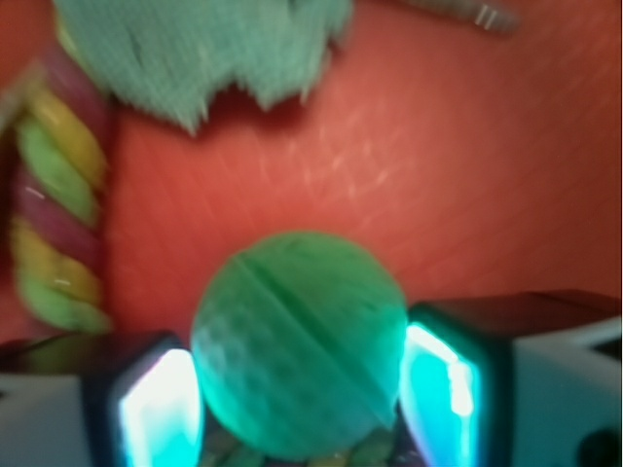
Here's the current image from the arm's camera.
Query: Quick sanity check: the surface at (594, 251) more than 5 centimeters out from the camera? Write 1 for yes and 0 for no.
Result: 1
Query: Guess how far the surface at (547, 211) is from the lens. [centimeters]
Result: 8.2 centimeters.
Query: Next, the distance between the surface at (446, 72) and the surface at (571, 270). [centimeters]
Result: 6.4 centimeters.
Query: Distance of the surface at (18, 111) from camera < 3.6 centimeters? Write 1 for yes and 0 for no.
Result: 0
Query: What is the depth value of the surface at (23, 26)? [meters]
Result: 0.081 meters.
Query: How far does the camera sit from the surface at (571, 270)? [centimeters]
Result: 8.2 centimeters.
